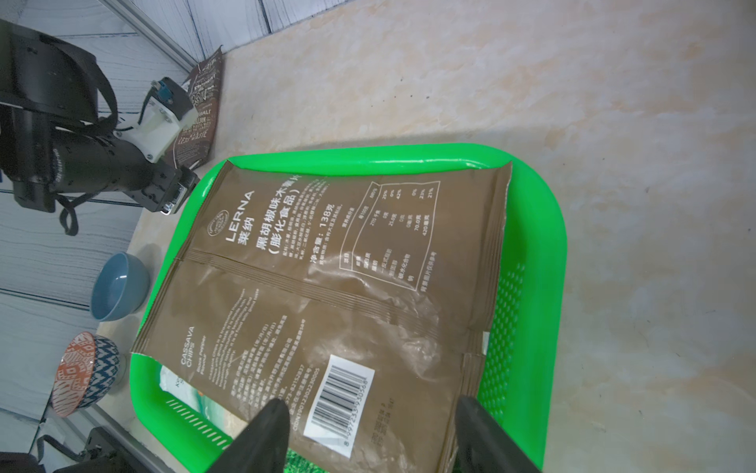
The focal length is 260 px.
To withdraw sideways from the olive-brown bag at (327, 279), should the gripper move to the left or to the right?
Right.
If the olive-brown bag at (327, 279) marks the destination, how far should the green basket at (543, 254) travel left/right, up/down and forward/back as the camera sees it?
12.6 cm left, then 1.7 cm down, then 4.2 cm forward.
